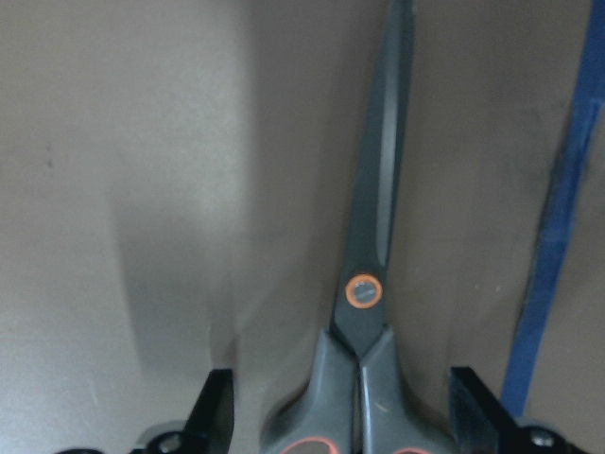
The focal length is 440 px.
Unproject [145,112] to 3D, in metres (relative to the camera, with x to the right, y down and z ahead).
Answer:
(-0.043, -0.030, 0.116)

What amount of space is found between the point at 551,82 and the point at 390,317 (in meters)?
0.083

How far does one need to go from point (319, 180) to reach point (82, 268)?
0.076 metres

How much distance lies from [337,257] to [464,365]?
6.3cm

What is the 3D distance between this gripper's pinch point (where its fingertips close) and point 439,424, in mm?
41

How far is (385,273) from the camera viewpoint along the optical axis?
0.134 m

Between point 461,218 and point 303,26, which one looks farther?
point 461,218

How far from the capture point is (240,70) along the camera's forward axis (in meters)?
0.114

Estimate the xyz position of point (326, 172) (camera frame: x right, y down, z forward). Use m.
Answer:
(0.006, -0.015, 0.125)

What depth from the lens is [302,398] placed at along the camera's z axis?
15.0cm

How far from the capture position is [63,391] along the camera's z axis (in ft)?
0.487

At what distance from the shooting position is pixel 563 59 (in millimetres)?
117

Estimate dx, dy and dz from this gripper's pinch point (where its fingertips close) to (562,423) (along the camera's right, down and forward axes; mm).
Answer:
(86, 17, 6)

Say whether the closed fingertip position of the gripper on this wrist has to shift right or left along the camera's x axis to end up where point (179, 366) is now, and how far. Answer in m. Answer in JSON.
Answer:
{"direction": "left", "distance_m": 0.055}

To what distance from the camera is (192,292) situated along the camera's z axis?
0.137 meters

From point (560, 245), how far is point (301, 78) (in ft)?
0.313

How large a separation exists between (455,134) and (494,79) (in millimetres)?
17

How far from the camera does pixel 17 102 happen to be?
11.4 cm

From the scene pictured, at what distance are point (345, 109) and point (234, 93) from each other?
3.0 centimetres

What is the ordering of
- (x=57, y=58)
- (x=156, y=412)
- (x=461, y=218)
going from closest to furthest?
(x=57, y=58) → (x=461, y=218) → (x=156, y=412)

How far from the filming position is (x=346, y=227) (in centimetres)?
13.1

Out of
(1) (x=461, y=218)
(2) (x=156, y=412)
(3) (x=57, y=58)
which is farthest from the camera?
(2) (x=156, y=412)

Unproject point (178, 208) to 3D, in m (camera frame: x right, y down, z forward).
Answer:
(-0.037, -0.005, 0.126)

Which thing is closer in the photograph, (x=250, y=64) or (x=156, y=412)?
(x=250, y=64)

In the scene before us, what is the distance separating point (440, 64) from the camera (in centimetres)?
11.5

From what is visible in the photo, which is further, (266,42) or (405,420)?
(405,420)
